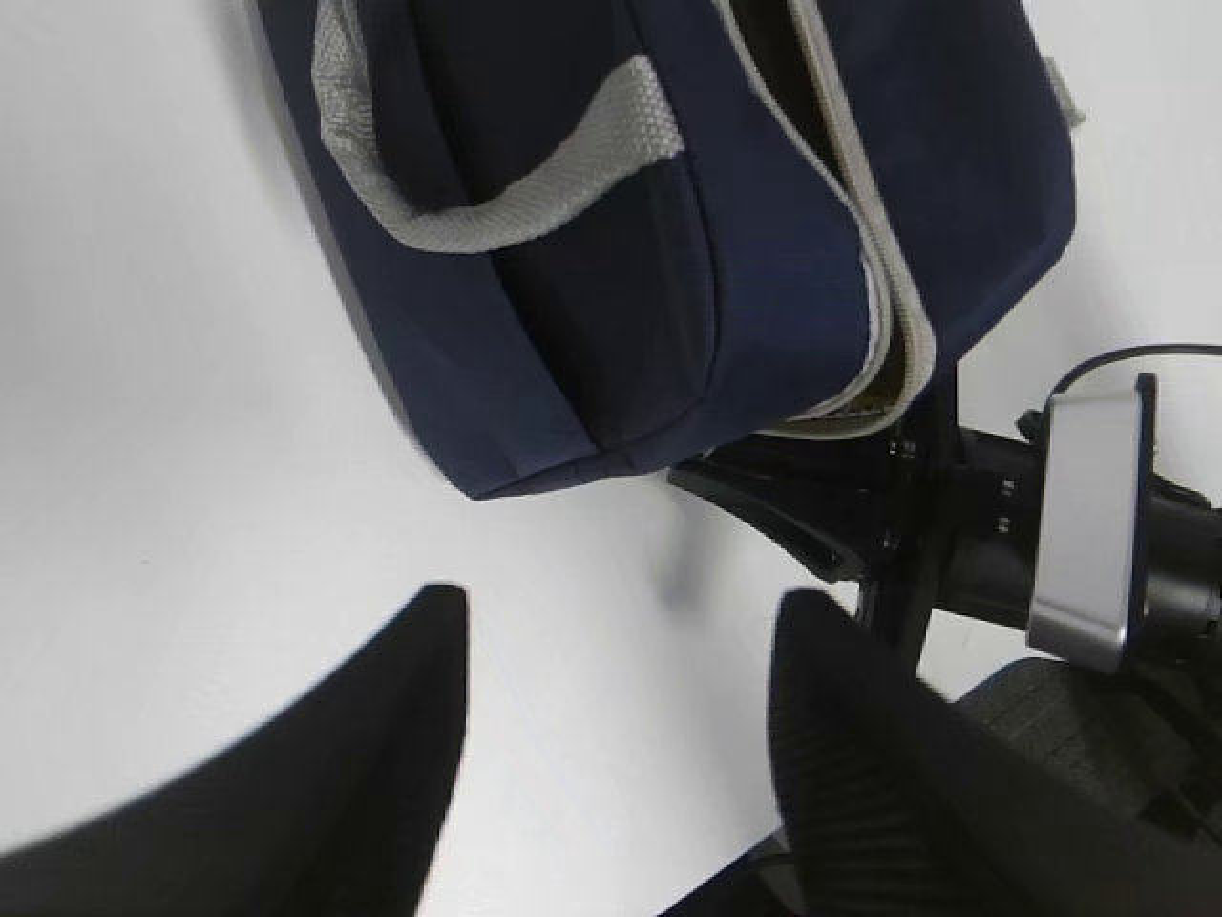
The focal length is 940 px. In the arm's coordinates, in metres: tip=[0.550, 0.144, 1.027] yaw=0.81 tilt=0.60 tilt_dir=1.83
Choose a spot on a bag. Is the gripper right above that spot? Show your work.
Bag: pixel (739, 249)
Going straight down, the gripper lands at: (386, 591)
Error right in the picture ≈ 0.043 m
Error up in the picture ≈ 0.078 m
Picture right, in the arm's axes = (cos(yaw), sin(yaw)) = (cos(0.81), sin(0.81)) = (0.689, 0.724)
Picture up, in the arm's axes = (-sin(yaw), cos(yaw)) = (-0.724, 0.689)
Move = error right × picture right + error up × picture up = 0.043 × (0.689, 0.724) + 0.078 × (-0.724, 0.689) = (-0.027, 0.085) m
Goal = tip + move = (0.550, 0.144) + (-0.027, 0.085) = (0.523, 0.229) m
Length of the move = √((-0.027)² + 0.085²) = 0.089 m
Lined up (within 0.02 m)? 0.089 ≥ 0.02, so no
